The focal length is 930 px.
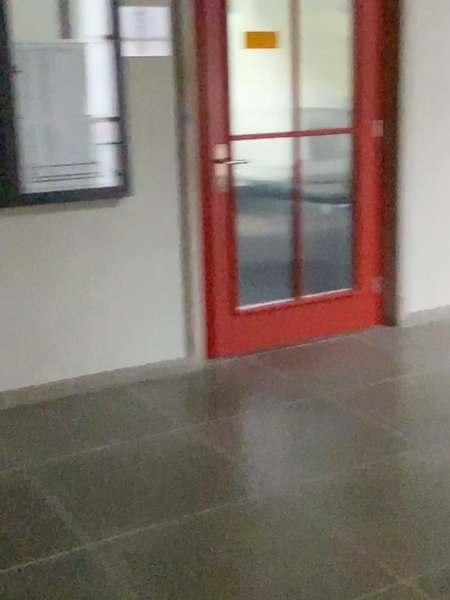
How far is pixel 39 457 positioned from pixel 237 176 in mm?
1946

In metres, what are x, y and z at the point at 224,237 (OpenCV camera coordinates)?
(0.00, -0.30, 4.49)

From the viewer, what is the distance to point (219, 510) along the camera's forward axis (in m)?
3.13

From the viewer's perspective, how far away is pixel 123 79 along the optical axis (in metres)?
4.12

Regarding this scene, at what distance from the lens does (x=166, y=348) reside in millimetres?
4496

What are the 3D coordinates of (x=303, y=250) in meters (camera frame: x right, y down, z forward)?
(0.42, -0.26, 4.93)

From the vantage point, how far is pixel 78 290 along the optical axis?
4246 mm

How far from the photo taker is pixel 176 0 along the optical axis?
4.16 m

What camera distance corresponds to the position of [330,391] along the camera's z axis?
4186 mm

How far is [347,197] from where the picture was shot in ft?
16.0

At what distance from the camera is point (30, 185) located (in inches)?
159

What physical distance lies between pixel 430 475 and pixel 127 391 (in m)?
1.51

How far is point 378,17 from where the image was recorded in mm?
4751

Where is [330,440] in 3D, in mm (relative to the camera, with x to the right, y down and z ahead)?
(411, 547, 3664)
